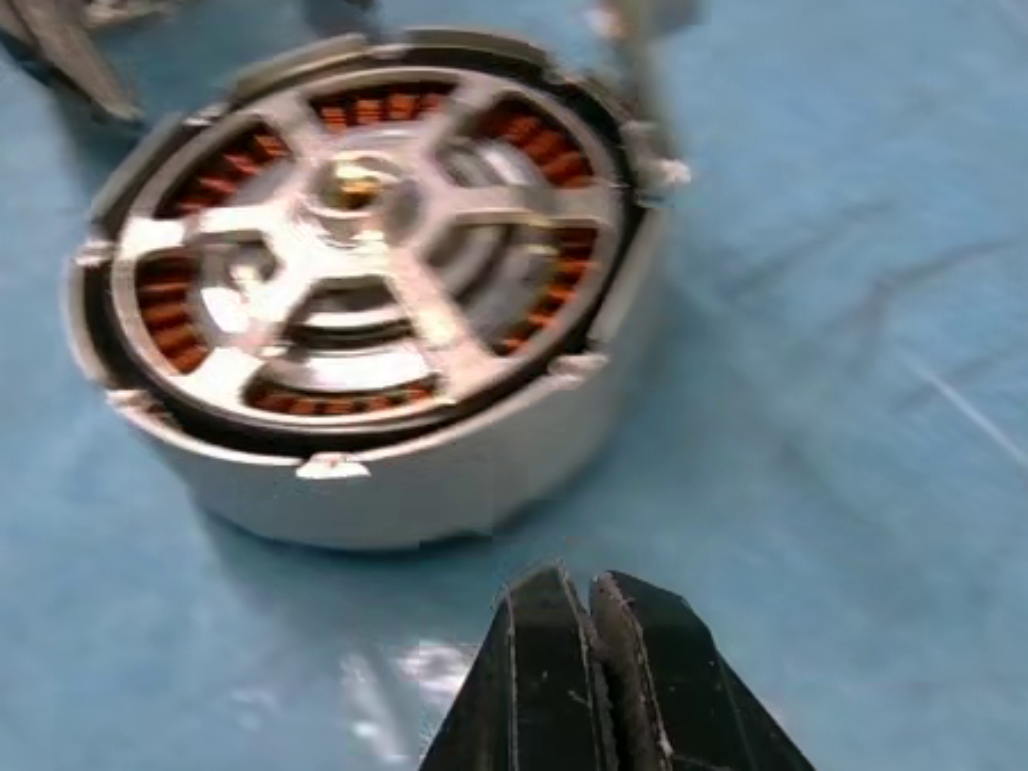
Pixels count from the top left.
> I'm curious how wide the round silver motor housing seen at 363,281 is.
About 92 millimetres.
